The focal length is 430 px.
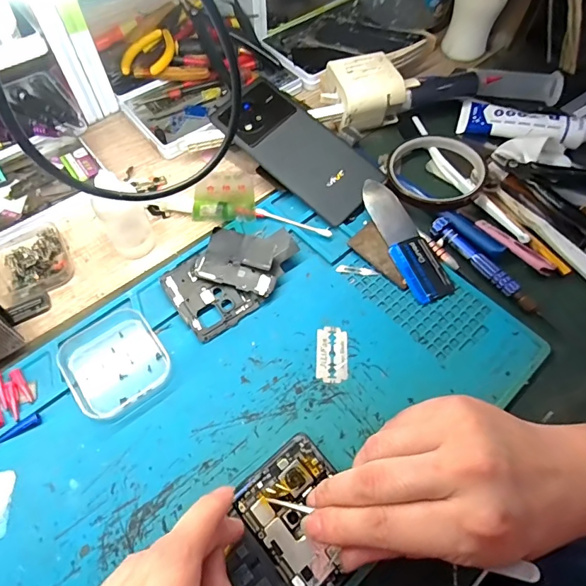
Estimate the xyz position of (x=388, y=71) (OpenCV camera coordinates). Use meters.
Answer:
(0.092, -0.213, 0.402)

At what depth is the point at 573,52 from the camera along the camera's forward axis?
0.47m

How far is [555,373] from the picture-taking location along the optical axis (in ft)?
1.03

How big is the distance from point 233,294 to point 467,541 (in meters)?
0.21

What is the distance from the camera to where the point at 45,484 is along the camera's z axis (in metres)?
0.27

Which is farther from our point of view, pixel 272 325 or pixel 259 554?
pixel 272 325

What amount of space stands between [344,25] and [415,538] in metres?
0.55

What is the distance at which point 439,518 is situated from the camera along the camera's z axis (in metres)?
0.20

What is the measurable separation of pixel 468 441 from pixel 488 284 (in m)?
0.18

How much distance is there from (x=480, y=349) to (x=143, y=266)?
0.28 metres

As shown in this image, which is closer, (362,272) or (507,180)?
(362,272)

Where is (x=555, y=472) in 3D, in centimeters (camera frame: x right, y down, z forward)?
(12.9, 8.8, 21.9)

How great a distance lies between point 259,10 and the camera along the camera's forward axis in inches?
18.42

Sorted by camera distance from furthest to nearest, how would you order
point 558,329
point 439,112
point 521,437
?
point 439,112, point 558,329, point 521,437

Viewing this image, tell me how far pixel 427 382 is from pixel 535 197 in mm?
212

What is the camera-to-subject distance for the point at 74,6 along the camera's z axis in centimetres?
35.0

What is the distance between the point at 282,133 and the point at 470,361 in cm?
25.3

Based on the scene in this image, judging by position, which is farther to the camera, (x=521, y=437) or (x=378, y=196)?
(x=378, y=196)

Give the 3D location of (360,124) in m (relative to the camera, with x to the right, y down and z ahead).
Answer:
(0.066, -0.165, 0.411)

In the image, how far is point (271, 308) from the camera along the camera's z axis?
0.33 metres

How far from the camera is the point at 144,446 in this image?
0.28 meters

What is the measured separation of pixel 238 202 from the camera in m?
0.37

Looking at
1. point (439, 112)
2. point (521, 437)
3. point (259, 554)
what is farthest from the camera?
point (439, 112)
